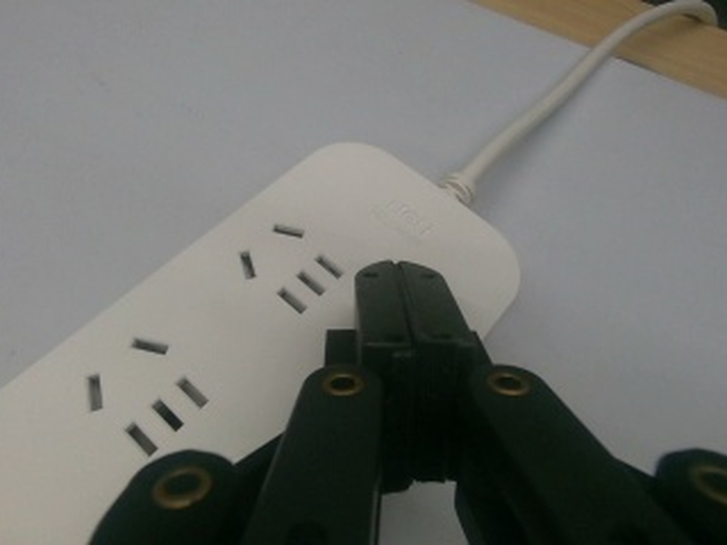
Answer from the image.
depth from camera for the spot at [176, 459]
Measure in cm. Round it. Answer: 6
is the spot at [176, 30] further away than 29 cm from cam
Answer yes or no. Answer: no
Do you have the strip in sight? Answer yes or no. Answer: yes
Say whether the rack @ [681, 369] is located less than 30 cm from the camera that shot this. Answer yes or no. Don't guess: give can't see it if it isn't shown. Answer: can't see it
